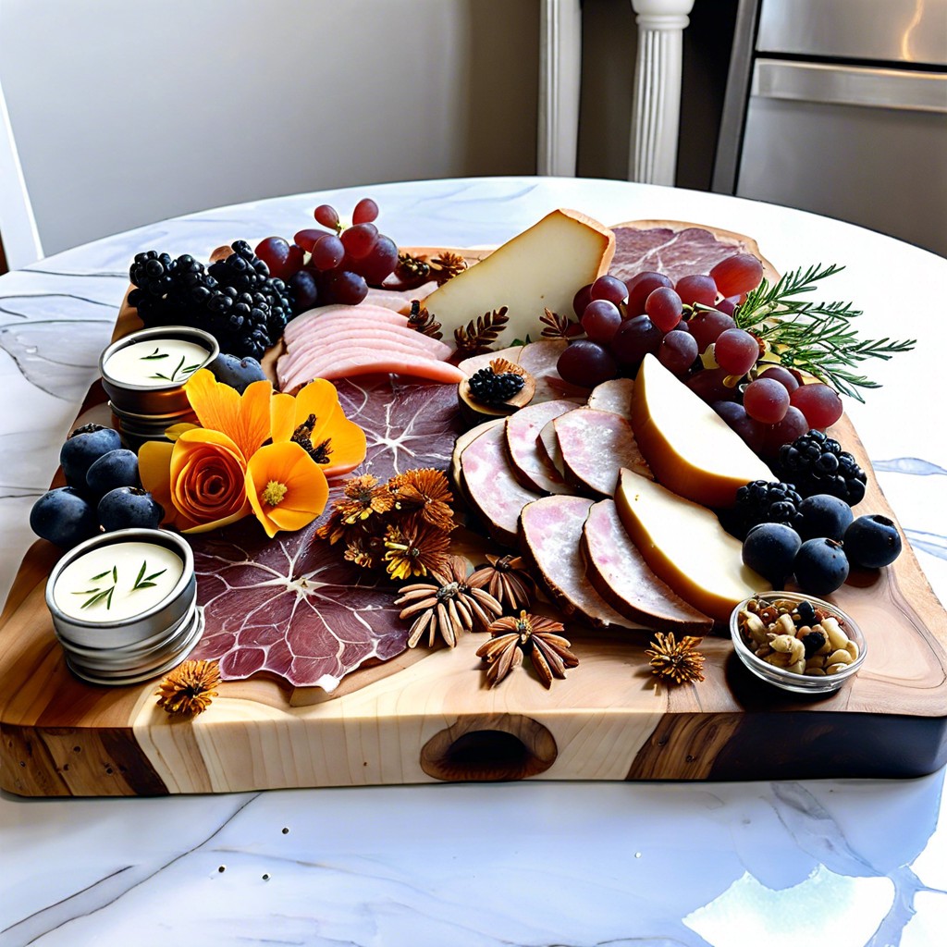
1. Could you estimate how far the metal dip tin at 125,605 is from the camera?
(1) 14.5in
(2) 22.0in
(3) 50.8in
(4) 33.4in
2
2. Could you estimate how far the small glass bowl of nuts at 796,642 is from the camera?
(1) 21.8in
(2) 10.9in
1
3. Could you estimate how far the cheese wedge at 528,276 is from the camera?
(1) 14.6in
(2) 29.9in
2
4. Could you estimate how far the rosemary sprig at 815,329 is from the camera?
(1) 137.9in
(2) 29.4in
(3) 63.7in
2
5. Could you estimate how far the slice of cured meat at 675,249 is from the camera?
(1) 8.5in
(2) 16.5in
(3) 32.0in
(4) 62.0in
3
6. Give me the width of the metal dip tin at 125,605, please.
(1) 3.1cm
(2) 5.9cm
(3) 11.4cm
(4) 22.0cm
2
